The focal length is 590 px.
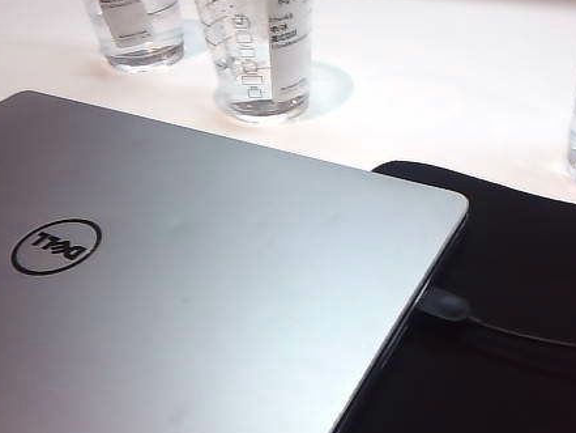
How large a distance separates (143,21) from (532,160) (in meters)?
0.31

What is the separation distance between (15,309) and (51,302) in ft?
0.05

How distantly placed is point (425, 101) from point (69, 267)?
262mm

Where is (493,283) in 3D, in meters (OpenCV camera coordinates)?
(0.092, 0.030, 0.259)

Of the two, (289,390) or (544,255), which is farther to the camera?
(544,255)

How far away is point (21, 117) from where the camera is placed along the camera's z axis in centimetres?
39.7

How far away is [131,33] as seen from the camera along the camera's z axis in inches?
18.65

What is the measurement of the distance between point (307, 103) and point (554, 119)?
0.16 metres

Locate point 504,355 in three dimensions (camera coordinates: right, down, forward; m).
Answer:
(0.085, 0.055, 0.227)

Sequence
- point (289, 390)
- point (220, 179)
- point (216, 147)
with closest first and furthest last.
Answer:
point (289, 390) → point (220, 179) → point (216, 147)

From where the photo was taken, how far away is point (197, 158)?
334 mm

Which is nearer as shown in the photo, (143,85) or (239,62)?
(239,62)

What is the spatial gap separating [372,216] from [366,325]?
0.221 ft

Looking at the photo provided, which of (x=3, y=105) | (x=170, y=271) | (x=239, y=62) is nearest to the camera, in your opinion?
(x=170, y=271)

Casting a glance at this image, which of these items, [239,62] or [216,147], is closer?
[216,147]

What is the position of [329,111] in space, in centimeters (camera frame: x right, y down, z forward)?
(2.9, -7.2, 41.6)

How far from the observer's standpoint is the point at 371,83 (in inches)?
17.54

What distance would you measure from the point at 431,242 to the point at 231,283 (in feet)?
0.29

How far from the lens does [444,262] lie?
0.26 m

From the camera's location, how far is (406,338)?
0.24m

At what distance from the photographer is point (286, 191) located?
0.30m

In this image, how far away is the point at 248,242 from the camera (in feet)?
0.89

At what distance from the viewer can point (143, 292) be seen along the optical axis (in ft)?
0.83
